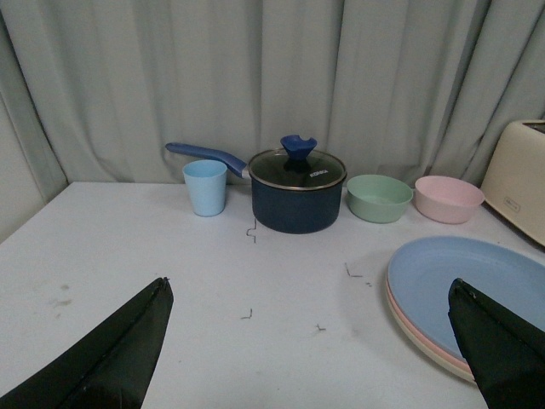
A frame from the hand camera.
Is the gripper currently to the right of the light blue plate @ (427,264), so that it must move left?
No.
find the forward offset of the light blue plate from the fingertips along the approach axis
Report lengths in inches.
The remaining forward travel before the fingers are even with the light blue plate is 11.8 in.
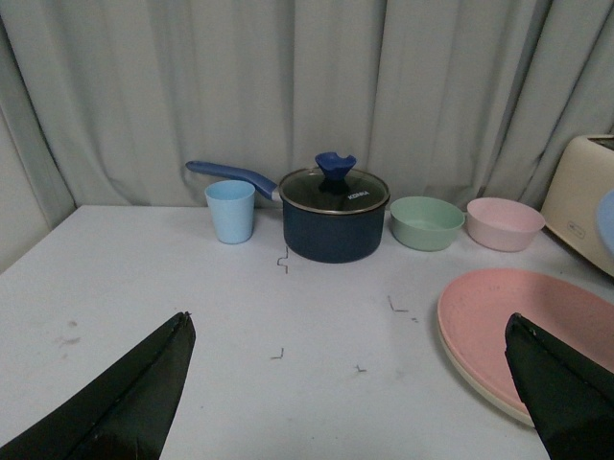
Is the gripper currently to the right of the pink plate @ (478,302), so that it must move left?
No.
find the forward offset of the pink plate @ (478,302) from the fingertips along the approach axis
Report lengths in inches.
The remaining forward travel before the fingers are even with the pink plate @ (478,302) is 11.5 in.
